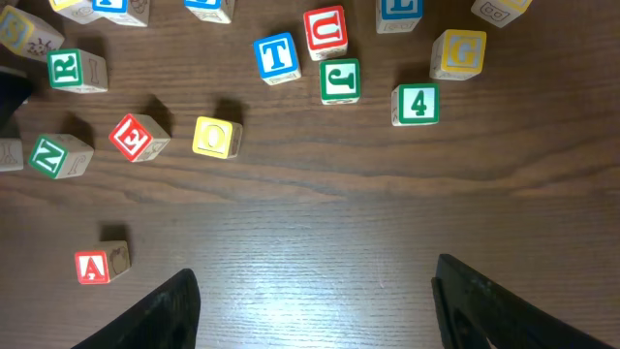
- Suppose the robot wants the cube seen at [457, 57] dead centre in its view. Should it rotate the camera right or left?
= right
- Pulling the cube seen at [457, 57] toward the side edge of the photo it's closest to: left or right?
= right
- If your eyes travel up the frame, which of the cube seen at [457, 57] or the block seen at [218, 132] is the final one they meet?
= the cube
